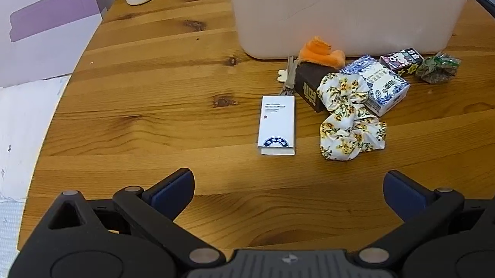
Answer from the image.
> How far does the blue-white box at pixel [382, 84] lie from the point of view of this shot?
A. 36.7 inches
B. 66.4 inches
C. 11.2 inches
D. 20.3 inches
C
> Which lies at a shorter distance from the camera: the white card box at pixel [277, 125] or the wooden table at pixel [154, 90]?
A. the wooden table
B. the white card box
B
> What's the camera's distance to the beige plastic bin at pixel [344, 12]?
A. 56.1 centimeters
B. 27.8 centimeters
B
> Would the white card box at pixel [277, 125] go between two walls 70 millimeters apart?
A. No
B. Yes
B
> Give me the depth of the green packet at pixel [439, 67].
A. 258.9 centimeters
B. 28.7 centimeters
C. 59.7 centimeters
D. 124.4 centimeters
B
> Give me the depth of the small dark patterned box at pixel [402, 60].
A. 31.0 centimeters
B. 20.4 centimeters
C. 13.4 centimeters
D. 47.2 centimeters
A
